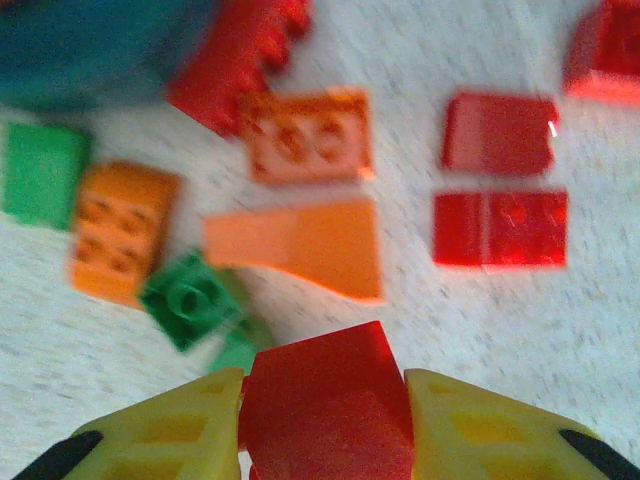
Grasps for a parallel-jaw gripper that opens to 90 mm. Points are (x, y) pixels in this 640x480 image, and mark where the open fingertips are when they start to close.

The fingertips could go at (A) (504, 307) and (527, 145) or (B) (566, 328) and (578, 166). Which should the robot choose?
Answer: A

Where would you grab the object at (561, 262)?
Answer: [[491, 292], [494, 163]]

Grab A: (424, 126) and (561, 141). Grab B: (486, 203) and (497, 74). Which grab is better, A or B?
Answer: A

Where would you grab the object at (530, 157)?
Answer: [[409, 136], [574, 147]]

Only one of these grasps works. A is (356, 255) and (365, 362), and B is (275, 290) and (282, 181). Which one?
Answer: B

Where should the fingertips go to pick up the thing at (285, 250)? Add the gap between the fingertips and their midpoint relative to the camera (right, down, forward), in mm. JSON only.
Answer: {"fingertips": [[290, 191], [310, 300]], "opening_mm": 47, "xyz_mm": [-9, 1, 166]}

